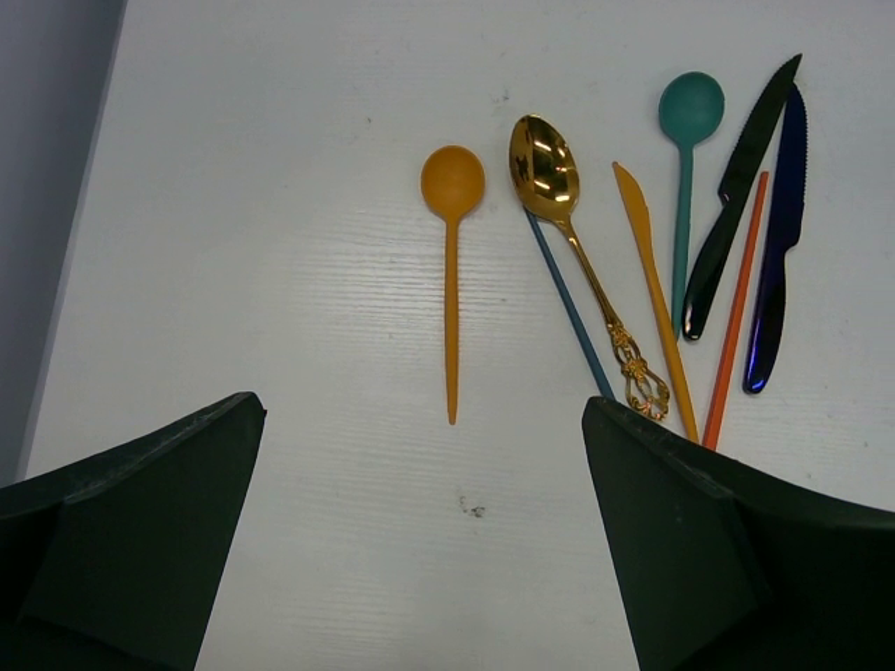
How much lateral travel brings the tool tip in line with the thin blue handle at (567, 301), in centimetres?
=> Just about 8.3 centimetres to the right.
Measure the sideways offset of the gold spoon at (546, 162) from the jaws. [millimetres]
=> My estimate is 68 millimetres to the right.
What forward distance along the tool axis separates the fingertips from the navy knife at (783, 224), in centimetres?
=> Around 19.7 centimetres forward.
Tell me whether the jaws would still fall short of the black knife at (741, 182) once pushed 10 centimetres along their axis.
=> yes
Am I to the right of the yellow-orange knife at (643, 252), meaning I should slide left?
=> no
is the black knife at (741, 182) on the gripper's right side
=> yes
